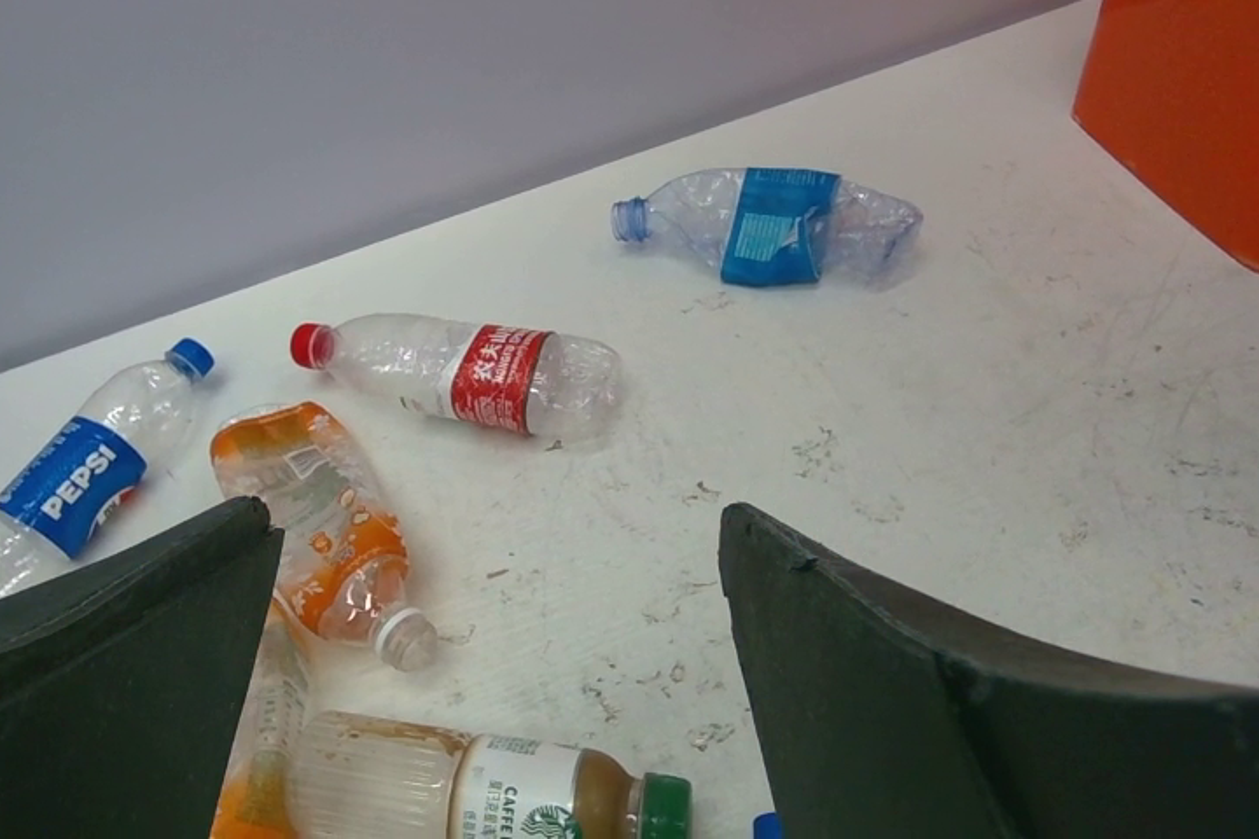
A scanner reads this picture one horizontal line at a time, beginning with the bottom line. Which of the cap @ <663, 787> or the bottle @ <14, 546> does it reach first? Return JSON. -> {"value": "the cap"}
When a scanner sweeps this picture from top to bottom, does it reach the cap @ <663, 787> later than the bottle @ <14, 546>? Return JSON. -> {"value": "yes"}
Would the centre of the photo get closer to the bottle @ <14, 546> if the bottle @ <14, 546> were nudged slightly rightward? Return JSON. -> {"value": "yes"}
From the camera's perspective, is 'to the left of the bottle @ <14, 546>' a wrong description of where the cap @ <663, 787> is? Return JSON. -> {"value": "yes"}
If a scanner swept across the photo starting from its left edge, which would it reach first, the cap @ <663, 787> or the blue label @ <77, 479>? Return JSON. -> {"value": "the blue label"}
